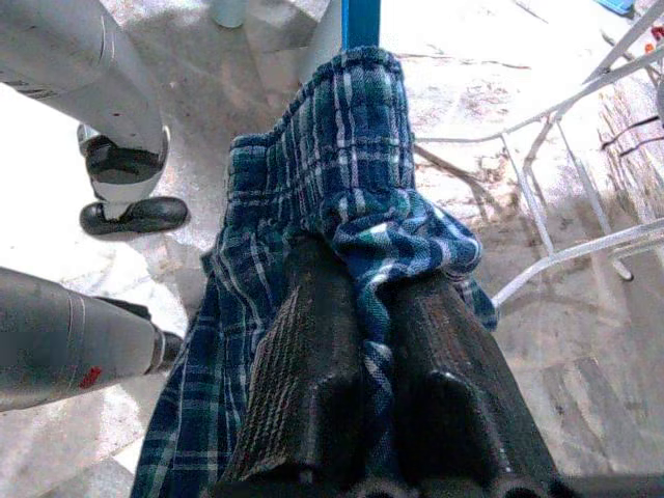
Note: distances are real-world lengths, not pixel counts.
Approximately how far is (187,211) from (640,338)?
117.1cm

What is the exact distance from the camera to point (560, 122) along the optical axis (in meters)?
1.05

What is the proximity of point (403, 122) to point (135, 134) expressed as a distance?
39.6cm

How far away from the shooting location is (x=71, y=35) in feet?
0.92

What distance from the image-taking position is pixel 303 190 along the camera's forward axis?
104 mm

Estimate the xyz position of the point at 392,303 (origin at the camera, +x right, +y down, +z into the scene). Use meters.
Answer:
(0.010, 0.010, 0.067)

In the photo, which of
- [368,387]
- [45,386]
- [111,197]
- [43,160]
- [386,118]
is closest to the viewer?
[368,387]

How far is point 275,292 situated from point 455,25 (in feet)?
4.44

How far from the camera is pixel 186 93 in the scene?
0.91 metres

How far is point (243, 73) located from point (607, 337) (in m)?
1.11

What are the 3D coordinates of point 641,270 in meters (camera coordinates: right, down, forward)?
(0.875, 0.076, 1.185)

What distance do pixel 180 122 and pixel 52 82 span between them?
0.62 metres

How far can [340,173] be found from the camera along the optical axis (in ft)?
0.30

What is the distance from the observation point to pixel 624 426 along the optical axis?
3.312 ft

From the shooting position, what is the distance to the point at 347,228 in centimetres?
7.9

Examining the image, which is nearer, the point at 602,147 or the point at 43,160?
the point at 43,160

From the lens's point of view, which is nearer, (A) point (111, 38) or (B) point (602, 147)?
(A) point (111, 38)

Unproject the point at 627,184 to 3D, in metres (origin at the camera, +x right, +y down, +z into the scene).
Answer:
(0.899, -0.179, 1.278)

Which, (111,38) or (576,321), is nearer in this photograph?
(111,38)

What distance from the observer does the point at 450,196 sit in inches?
41.10

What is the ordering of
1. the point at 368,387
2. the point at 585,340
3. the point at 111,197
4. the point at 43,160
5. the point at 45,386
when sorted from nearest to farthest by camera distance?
1. the point at 368,387
2. the point at 45,386
3. the point at 111,197
4. the point at 43,160
5. the point at 585,340

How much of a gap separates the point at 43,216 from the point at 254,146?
80.4cm

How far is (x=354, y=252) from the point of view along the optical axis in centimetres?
7.4
